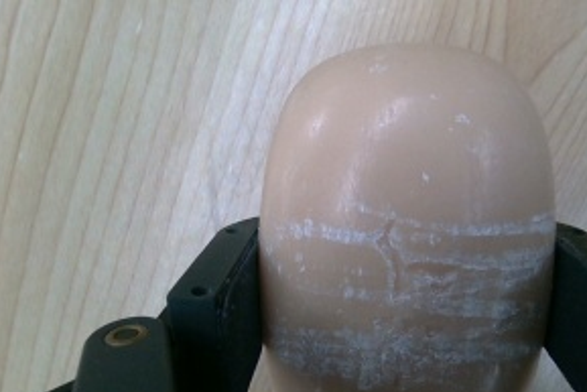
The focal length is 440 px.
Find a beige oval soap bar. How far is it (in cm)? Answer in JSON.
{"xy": [409, 204], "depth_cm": 7.4}
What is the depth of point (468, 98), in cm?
7.6
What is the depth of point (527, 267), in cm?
8.0
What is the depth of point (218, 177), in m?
0.119
